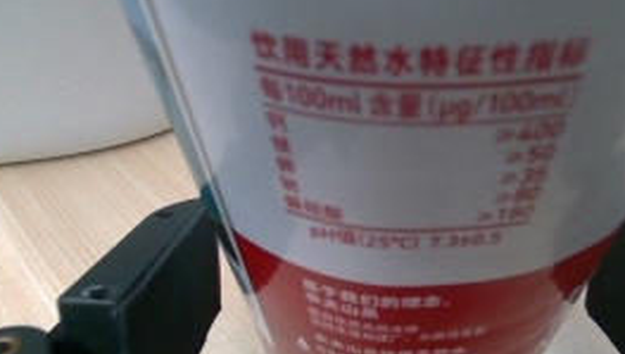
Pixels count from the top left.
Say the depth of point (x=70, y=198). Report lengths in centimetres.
19 centimetres.
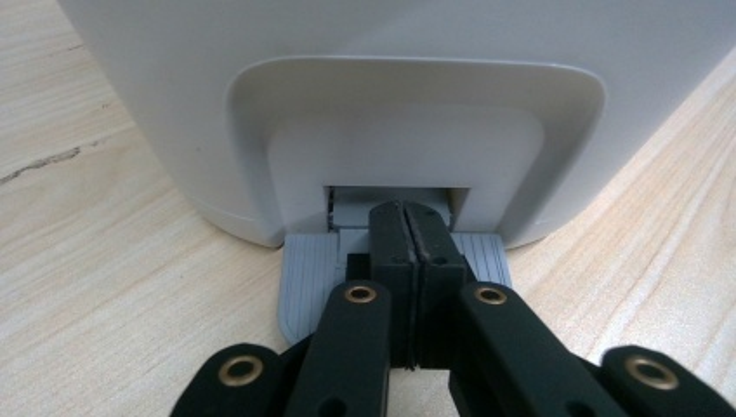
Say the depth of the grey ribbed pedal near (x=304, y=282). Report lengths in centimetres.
9 centimetres.
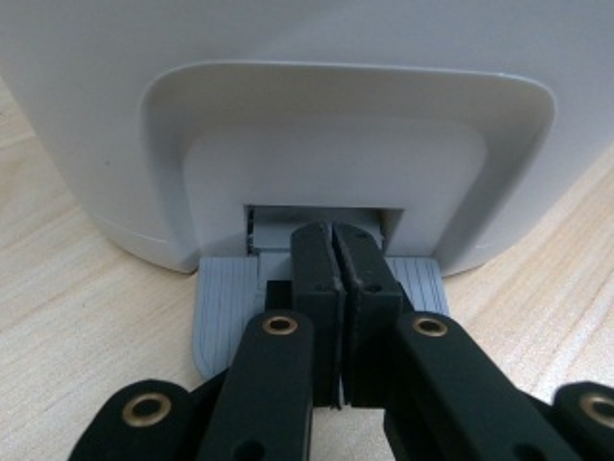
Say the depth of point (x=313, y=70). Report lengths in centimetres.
6 centimetres.
